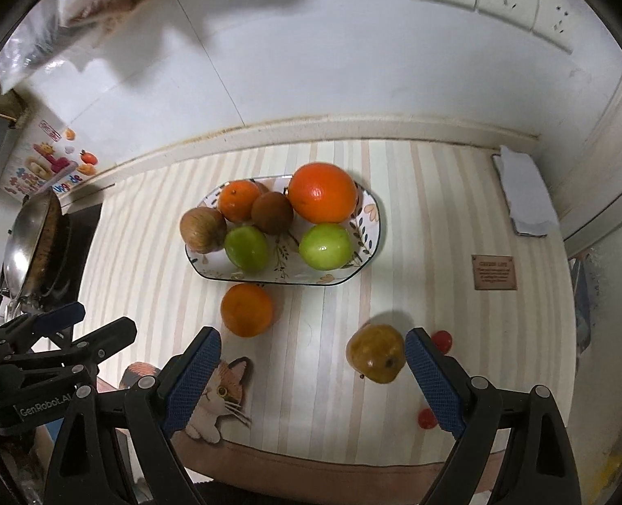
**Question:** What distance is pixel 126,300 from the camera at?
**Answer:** About 14.2in

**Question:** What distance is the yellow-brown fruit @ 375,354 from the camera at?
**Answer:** About 8.3in

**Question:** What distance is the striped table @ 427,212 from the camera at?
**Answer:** About 12.5in

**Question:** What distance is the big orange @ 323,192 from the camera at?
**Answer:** About 10.7in

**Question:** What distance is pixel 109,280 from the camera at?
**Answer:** About 15.2in

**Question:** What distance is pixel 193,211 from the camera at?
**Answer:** About 12.0in

